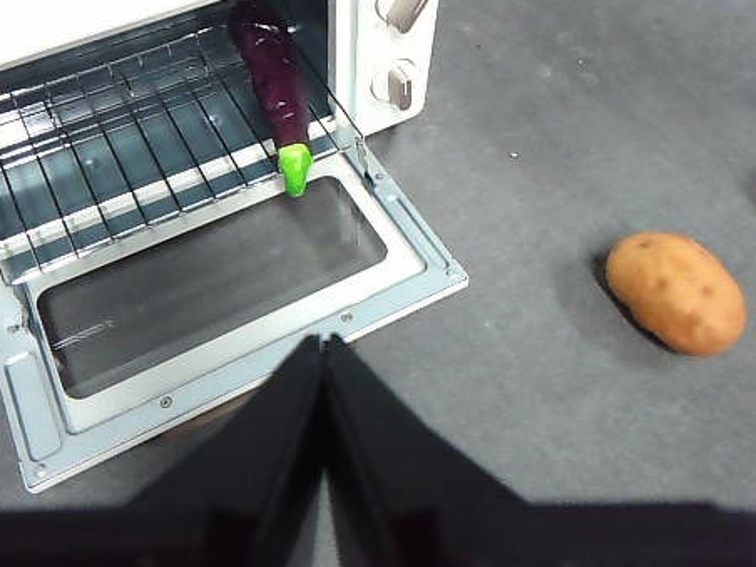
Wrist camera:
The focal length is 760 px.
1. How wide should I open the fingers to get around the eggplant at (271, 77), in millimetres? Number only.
30
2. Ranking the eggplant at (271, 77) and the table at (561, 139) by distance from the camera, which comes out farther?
table
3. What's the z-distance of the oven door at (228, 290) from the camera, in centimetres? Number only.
55
